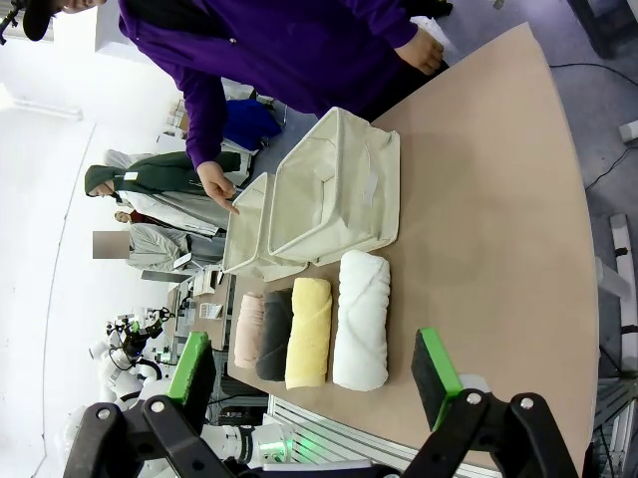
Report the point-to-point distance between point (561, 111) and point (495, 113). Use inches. Close to 4.2 inches.
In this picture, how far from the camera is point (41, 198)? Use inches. 170.9 inches or so.
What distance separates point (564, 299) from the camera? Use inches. 12.7 inches or so.
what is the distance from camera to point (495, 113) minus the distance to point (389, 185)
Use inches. Estimated -6.3 inches.
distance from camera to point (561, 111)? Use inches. Approximately 13.9 inches.
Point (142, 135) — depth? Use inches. 203.2 inches.
